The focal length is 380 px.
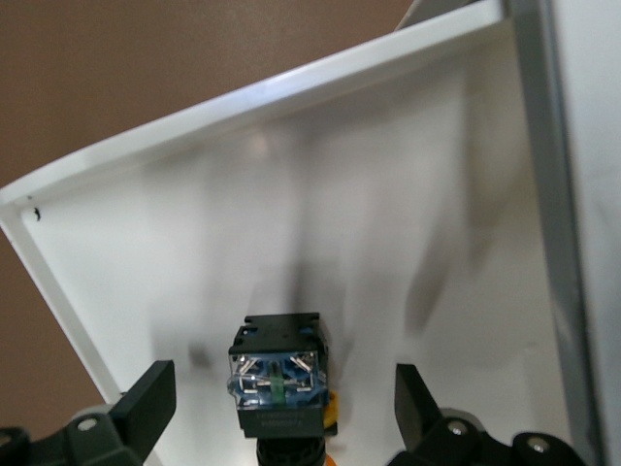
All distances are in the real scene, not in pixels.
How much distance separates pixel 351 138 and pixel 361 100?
0.044ft

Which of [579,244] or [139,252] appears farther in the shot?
[139,252]

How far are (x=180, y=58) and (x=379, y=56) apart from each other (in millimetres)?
301

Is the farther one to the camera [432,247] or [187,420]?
[187,420]

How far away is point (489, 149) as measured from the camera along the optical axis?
0.441ft

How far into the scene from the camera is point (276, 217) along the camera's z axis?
15.1 centimetres

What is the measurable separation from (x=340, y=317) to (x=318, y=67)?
0.11 metres

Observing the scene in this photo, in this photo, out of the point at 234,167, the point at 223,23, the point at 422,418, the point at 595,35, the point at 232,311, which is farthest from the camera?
the point at 223,23

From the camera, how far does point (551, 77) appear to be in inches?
2.55

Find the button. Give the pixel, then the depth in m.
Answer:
(277,375), 0.140 m

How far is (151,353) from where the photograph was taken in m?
0.17

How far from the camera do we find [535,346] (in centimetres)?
16.2

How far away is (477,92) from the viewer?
12.8cm

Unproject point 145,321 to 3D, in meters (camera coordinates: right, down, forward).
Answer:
(-0.076, 0.039, 0.169)

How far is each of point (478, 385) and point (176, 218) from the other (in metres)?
0.15

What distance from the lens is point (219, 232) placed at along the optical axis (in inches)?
6.07

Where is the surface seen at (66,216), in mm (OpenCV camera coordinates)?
(-102, -7, 154)

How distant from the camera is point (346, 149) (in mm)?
139
